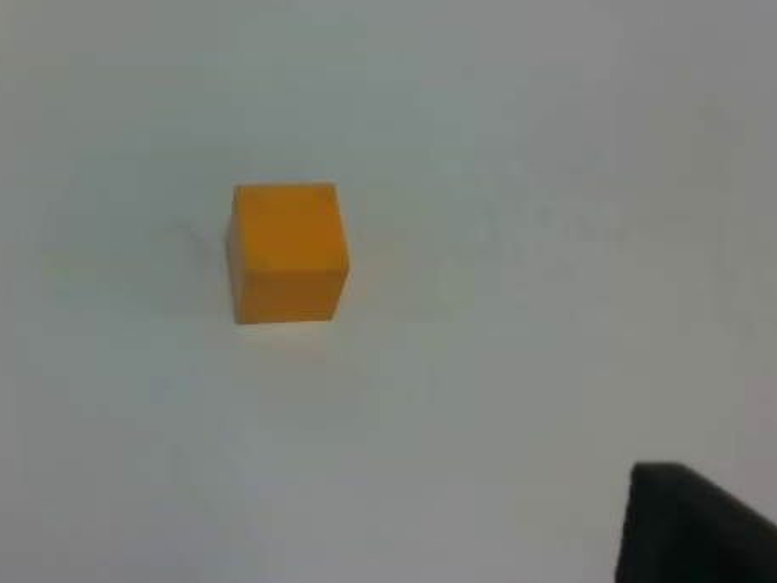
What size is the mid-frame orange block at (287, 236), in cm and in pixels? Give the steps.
True size ≈ 5.2 cm
Endpoints: (286, 185), (290, 322)
Apparent size = √((290 - 286)² + (322 - 185)²) = 137 px
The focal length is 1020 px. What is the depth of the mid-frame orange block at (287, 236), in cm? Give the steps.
Depth = focal length × true size / apparent size = 1020 × 5.2 / 137 = 38.7 cm
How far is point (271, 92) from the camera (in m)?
0.472
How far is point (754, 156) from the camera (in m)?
0.480
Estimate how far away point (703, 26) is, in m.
0.540
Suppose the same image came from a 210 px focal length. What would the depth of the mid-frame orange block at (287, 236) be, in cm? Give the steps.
Depth = focal length × true size / apparent size = 210 × 5.2 / 137 = 8.0 cm
